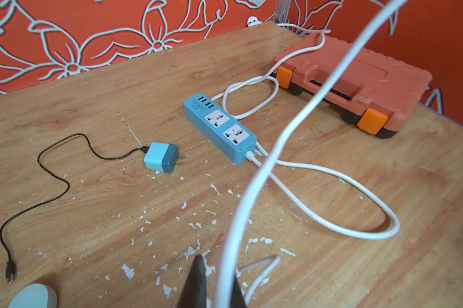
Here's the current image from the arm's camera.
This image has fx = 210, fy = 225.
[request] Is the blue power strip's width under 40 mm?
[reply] No
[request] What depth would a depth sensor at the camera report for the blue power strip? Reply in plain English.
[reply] It's 384 mm away.
